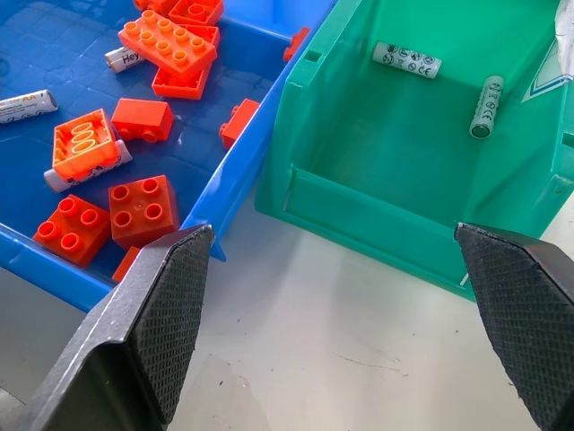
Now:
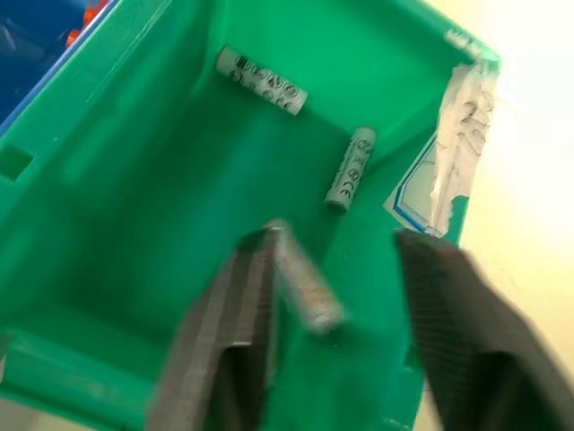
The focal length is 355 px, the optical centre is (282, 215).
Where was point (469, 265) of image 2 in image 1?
on the gripper
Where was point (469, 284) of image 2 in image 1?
on the gripper
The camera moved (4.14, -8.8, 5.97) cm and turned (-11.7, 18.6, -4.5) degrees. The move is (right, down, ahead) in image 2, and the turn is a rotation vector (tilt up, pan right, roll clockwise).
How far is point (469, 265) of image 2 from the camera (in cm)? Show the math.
Match in image 1: it moves with the camera, so can't triangulate
Estimated depth: about 7.6 cm
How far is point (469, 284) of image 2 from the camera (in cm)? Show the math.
Match in image 1: it moves with the camera, so can't triangulate
Estimated depth: about 7.0 cm
